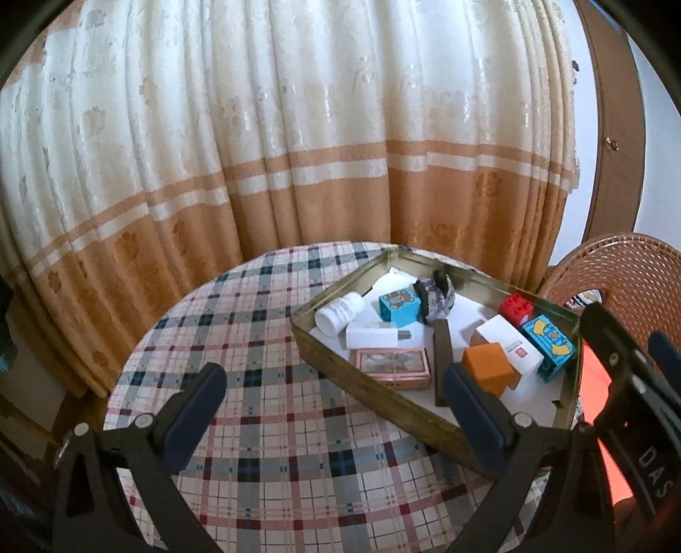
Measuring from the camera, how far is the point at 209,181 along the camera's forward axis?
43.8 centimetres

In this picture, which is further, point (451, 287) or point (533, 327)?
point (451, 287)

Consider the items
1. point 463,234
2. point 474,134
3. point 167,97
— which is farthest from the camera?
point 463,234

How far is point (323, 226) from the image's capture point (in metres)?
0.518

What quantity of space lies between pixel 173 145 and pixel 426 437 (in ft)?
2.194

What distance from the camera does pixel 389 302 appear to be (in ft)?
0.966

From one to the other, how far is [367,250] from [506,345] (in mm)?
297

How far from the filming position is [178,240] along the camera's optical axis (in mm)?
481

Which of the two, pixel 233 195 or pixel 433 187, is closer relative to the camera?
pixel 233 195

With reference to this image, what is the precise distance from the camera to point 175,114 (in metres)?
0.380

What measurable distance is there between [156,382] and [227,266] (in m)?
0.356

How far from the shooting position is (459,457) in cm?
16.1

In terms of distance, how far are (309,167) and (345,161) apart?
0.070 meters

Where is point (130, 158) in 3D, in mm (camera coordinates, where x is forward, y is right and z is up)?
(428, -495, 323)

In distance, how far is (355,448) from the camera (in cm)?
19.8

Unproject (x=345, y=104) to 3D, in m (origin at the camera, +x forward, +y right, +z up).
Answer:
(0.386, 0.022, 0.341)

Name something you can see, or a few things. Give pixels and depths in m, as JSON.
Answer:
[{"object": "tin", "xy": [383, 396], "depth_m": 0.195}]

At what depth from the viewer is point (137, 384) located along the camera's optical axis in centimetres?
25.0
